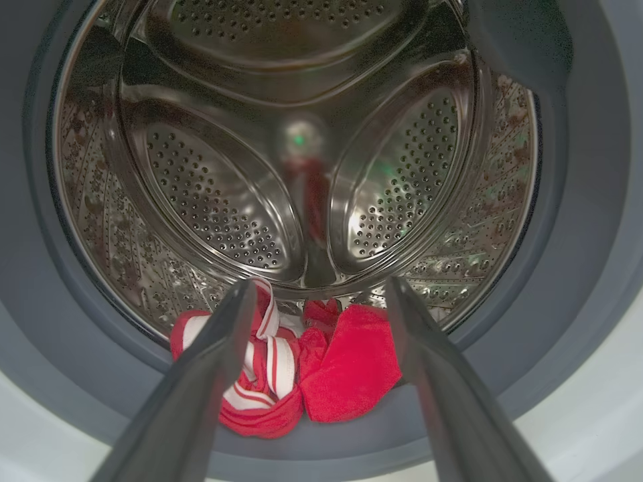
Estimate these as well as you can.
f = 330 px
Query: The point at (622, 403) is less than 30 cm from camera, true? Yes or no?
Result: yes
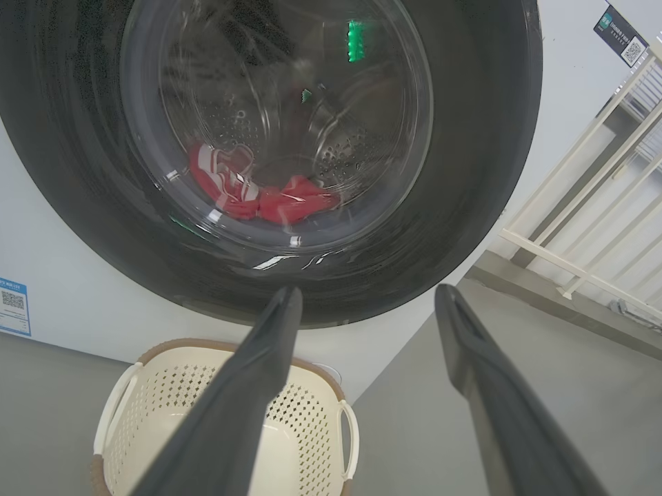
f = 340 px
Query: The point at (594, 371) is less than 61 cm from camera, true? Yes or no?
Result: no
